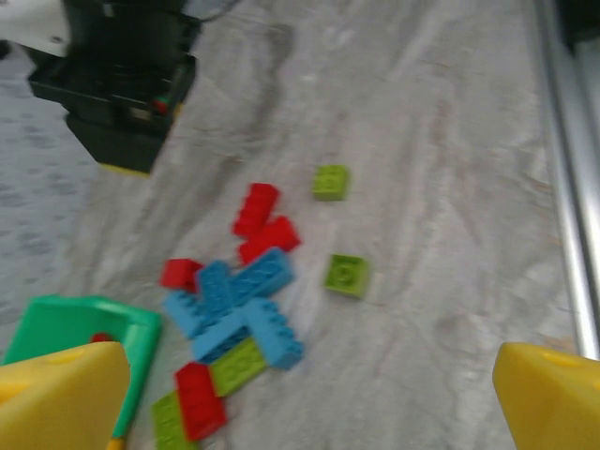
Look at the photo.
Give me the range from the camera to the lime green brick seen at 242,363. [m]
Around 0.339 m.
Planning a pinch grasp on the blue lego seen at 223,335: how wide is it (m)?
Around 0.027 m.
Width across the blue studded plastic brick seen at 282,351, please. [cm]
Around 3.0 cm.
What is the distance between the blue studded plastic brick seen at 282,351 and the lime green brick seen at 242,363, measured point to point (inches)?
Around 2.5 in.
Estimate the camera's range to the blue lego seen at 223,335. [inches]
Around 13.2 in.
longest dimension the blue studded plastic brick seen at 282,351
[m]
Around 0.069 m.
